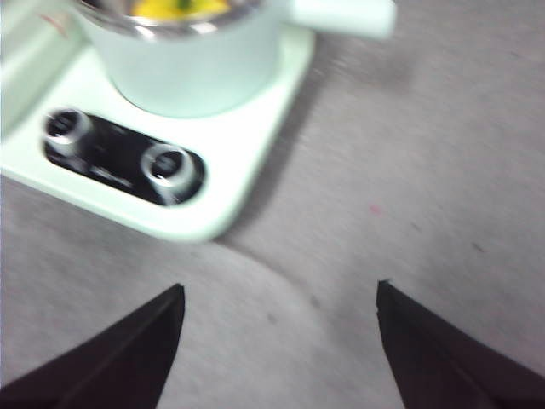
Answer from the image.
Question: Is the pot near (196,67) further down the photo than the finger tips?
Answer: No.

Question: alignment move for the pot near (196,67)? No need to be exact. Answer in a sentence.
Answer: The move is 57 mm to the left and 63 mm up.

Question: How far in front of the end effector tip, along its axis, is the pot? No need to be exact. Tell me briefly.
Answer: 175 mm ahead.

